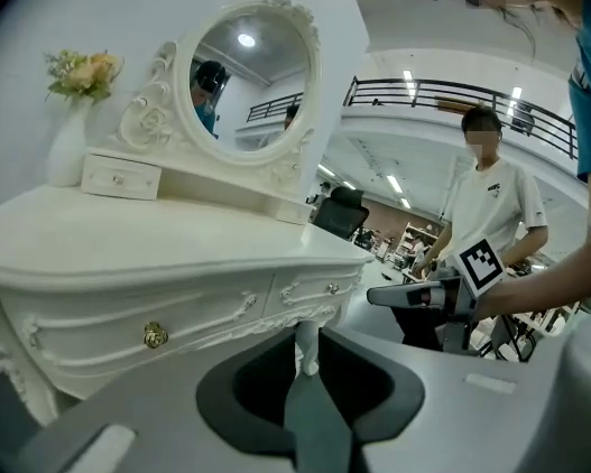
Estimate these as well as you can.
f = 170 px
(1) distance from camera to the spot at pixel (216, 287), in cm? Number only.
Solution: 21.8
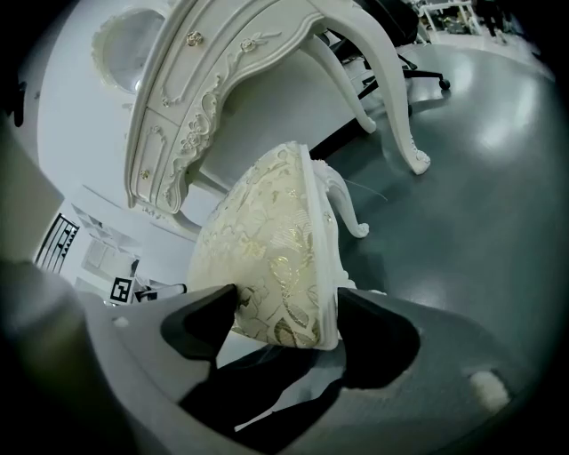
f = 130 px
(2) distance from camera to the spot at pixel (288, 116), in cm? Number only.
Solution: 57.2
